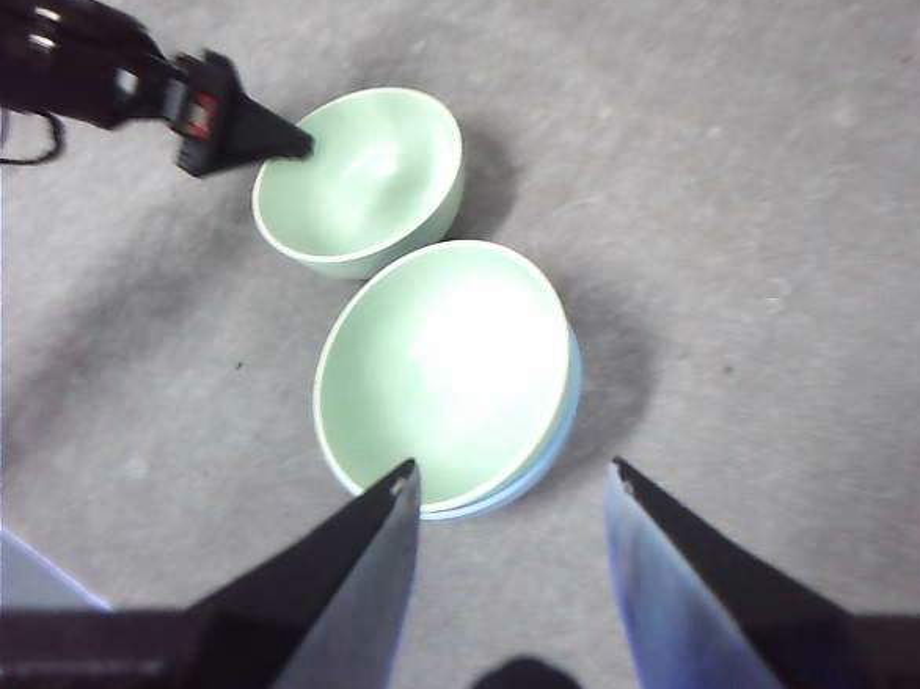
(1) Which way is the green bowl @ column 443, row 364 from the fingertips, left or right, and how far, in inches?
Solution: It's 1.6in left.
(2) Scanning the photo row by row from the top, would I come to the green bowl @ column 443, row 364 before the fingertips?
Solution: Yes.
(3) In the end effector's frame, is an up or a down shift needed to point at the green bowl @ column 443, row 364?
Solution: Go down.
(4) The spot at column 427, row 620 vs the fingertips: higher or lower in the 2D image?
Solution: In the 2D image, the spot at column 427, row 620 appears lower than the fingertips.
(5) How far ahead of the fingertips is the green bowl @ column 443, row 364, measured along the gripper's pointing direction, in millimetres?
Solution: 254mm forward.
